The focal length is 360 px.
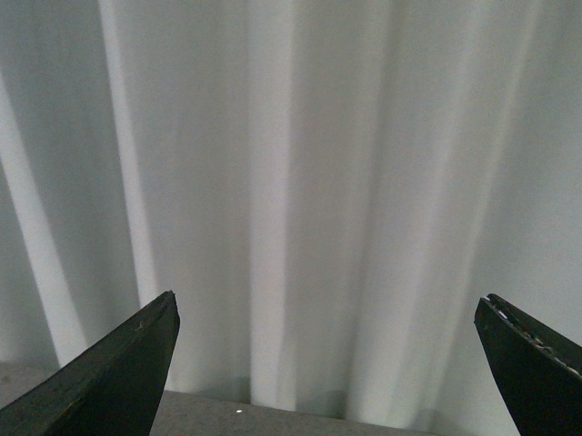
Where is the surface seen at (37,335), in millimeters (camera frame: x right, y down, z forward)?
(-390, 174, 552)

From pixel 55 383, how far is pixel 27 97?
413 mm

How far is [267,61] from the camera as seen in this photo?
0.326 meters

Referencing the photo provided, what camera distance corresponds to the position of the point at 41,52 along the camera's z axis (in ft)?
1.190

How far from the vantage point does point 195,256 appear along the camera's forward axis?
433 millimetres

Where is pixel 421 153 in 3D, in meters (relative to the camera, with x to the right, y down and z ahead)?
(0.126, -0.067, 0.349)

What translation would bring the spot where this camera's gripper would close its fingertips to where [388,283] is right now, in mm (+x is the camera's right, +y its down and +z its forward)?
(102, 47, 307)

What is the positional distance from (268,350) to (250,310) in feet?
0.178

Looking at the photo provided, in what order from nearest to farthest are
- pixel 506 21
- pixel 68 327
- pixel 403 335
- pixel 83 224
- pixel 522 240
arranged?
pixel 506 21
pixel 522 240
pixel 403 335
pixel 83 224
pixel 68 327

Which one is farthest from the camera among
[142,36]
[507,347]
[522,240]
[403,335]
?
[403,335]

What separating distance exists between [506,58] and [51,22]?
1.421ft

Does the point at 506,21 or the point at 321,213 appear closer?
the point at 506,21

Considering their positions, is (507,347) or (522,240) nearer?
(507,347)

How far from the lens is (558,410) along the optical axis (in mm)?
71

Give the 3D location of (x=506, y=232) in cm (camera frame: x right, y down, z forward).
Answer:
(22.9, 1.1, 38.2)

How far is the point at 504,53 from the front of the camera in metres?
0.317

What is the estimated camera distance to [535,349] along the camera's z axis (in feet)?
0.250

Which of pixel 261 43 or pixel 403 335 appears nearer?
pixel 261 43

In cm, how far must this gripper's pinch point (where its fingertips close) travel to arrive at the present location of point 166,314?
4.1

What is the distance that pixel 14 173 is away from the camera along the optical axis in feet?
1.298

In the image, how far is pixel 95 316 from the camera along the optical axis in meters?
0.488

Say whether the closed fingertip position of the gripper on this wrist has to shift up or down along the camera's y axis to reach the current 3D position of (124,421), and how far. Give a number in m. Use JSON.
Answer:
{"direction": "down", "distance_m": 0.020}

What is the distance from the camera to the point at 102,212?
45.6cm

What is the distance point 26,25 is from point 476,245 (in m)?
0.520

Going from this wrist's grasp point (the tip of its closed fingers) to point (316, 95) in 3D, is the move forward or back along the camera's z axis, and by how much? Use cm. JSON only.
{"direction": "forward", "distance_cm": 24.3}

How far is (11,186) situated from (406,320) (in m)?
0.470

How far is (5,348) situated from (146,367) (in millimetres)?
627
